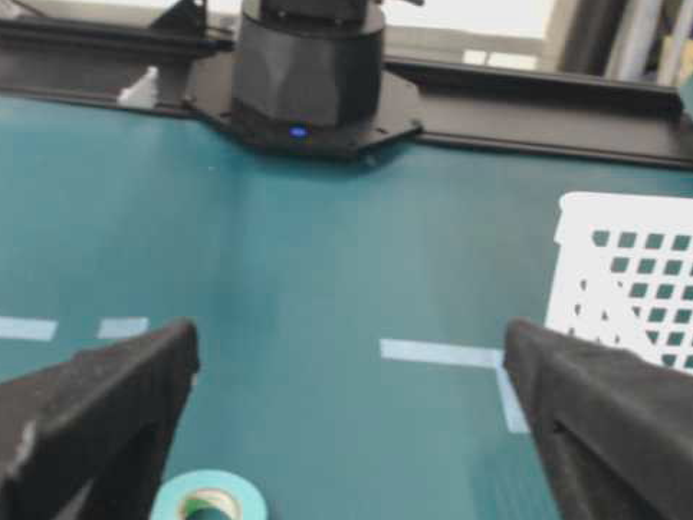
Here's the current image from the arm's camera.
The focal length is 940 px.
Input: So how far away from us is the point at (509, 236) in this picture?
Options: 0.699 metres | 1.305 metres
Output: 0.699 metres
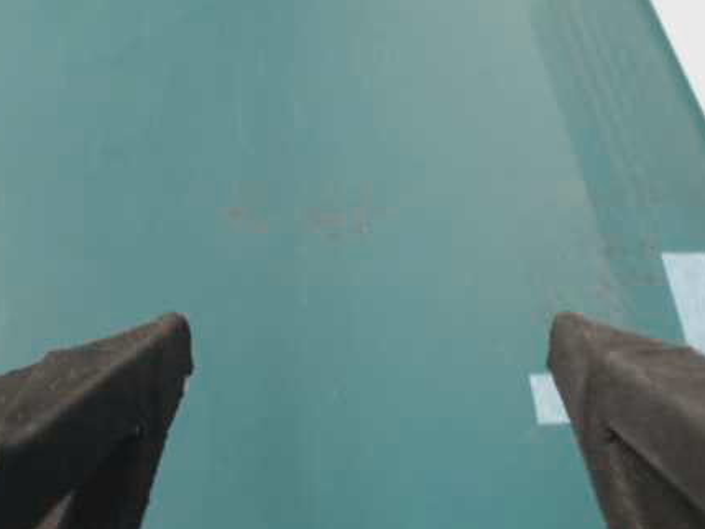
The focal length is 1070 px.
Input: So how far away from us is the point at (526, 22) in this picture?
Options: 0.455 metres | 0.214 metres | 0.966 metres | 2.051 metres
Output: 0.455 metres
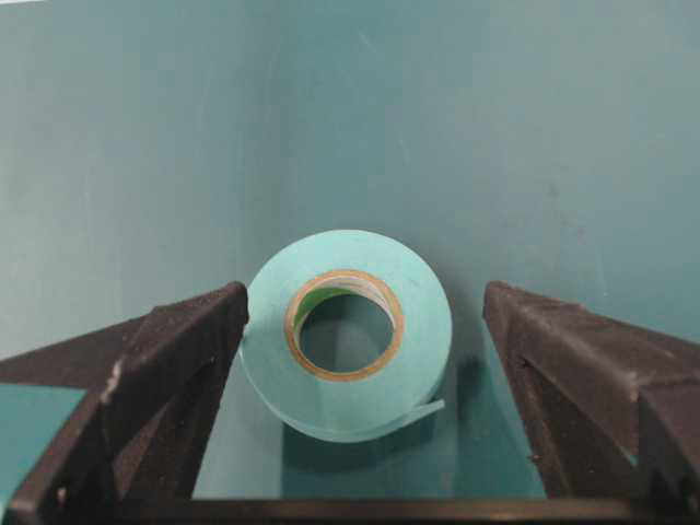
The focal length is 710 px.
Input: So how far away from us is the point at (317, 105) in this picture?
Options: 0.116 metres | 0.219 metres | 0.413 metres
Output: 0.219 metres
